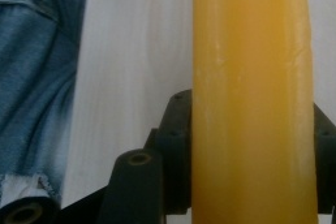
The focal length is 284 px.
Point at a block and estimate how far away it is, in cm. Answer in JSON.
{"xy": [250, 93], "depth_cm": 7.3}
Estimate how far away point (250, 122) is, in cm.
7.2
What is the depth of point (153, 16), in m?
0.20
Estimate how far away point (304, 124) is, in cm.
7.4
